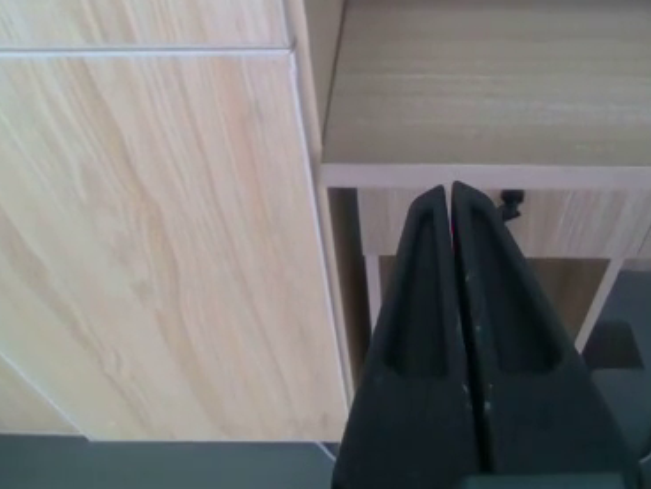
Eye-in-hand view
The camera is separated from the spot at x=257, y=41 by 0.40 metres.
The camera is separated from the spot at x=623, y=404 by 0.96 metres.
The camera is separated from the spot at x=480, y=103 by 0.51 metres.
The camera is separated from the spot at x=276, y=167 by 0.48 metres.
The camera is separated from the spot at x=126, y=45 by 0.41 metres.
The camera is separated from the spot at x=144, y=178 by 0.50 metres.
